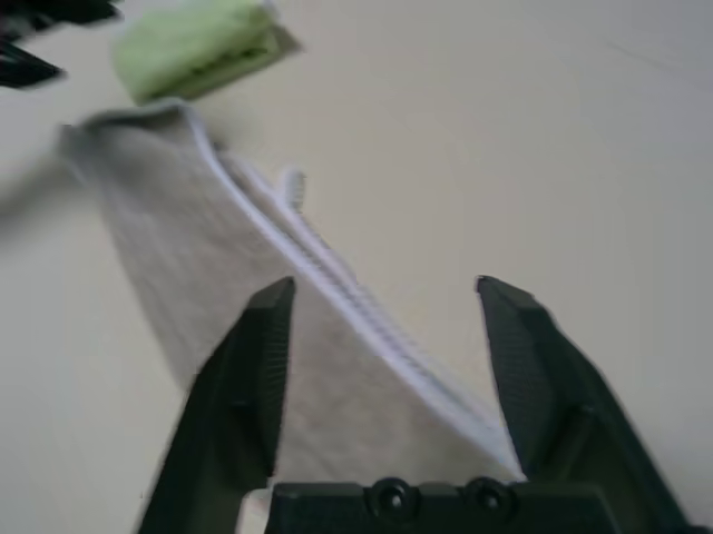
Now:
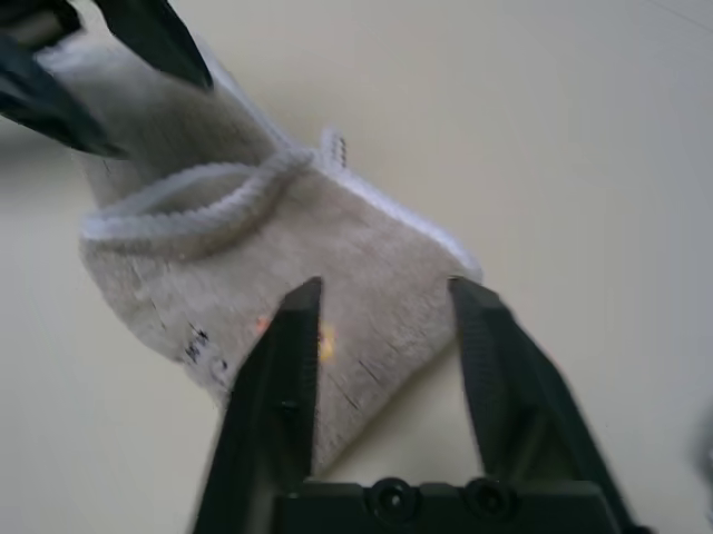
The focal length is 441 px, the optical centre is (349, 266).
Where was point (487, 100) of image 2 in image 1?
[469, 228]
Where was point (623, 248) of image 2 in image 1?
hidden
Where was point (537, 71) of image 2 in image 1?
[522, 197]
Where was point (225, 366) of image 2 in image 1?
hidden
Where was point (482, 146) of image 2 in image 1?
[460, 277]
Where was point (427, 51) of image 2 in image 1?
[416, 175]
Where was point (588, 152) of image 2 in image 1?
[566, 288]
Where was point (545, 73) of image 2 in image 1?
[529, 199]
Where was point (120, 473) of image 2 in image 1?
out of view
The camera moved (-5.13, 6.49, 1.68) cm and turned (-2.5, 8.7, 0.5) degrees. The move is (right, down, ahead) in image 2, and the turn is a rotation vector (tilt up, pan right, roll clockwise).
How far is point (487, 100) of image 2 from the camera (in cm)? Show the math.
In image 1: (469, 228)
Lens distortion: small
With the camera's turn undone = (469, 228) rotated by (2.5, -8.7, -0.5) degrees = (399, 209)
Disparity in y = 209 − 100 = 109 px
Pixels from centre = 209 − 266 = -57 px
Depth = (focal length × move down − pixels from centre × move ahead) / disparity = (441 × 6.49 − (-57) × 1.68) / 109 = (2862.09 − (-95.76)) / 109 = 2957.85 / 109 = 27.1 cm
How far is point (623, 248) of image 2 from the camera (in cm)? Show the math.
In image 1: hidden, so can't triangulate
Estimated depth ≈ 22.4 cm
